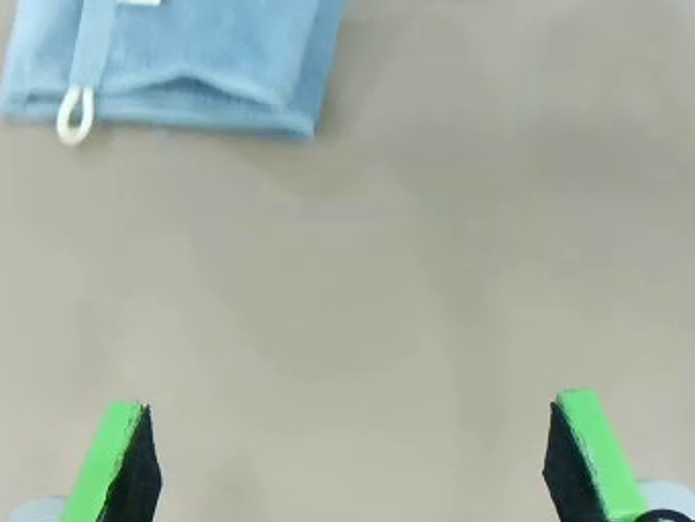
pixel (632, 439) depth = 33 centimetres.
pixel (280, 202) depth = 39 centimetres.
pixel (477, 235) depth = 38 centimetres.
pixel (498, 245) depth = 38 centimetres.
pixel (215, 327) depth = 36 centimetres.
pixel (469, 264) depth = 37 centimetres.
